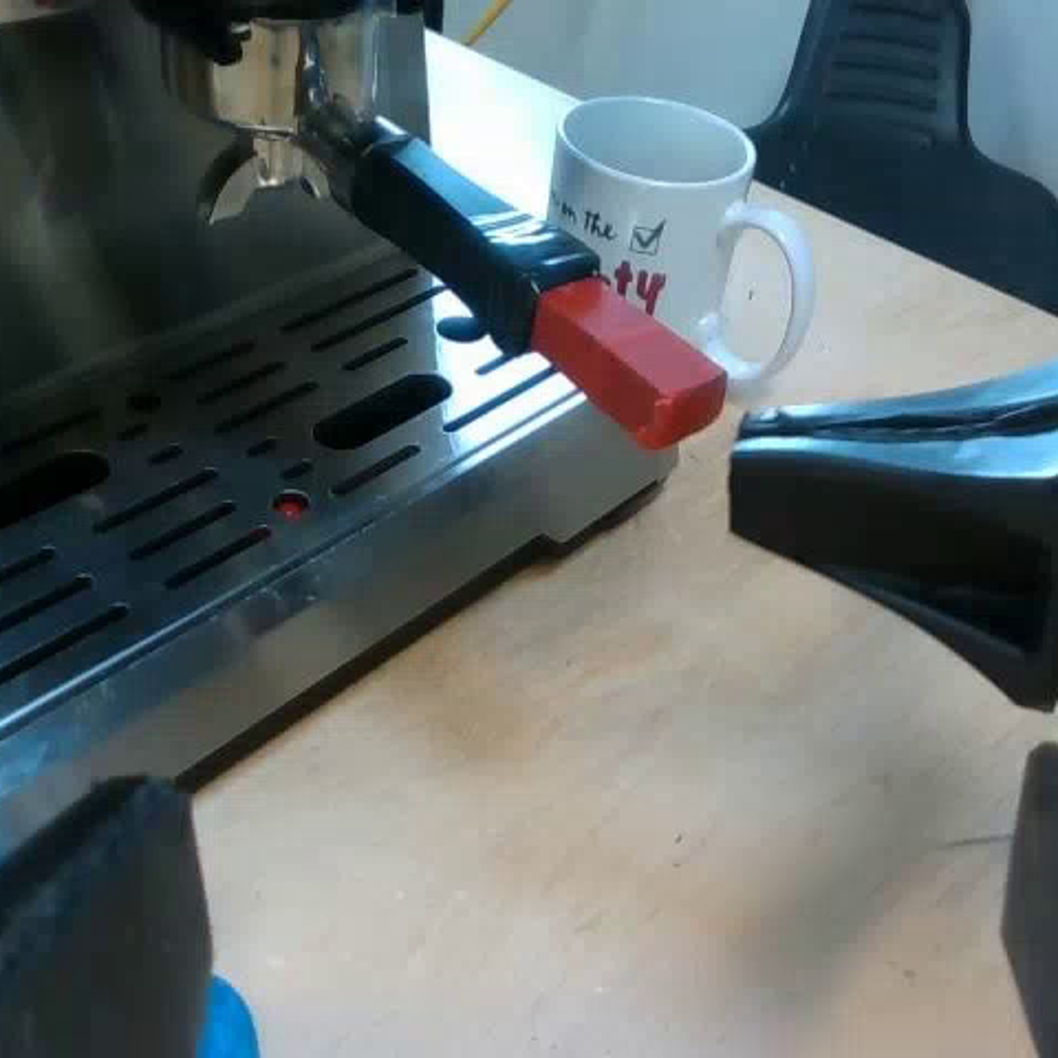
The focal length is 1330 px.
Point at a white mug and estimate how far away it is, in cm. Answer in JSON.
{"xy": [664, 208], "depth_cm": 51.6}
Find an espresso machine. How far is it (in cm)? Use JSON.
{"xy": [203, 408], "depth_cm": 43.0}
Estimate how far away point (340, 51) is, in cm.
36.0
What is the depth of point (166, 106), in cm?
41.3
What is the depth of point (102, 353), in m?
0.438
